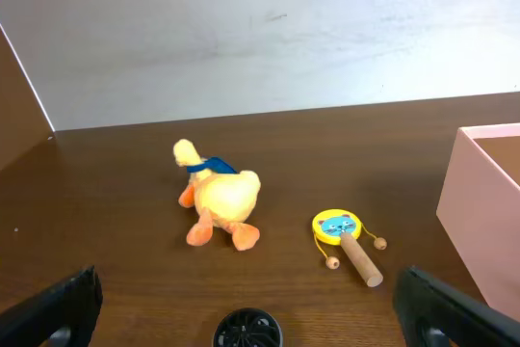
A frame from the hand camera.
Quick one: the yellow plush duck relative to the gripper fingertips, in mm, axes x right, y down, z forward?
[-29, -14, 240]
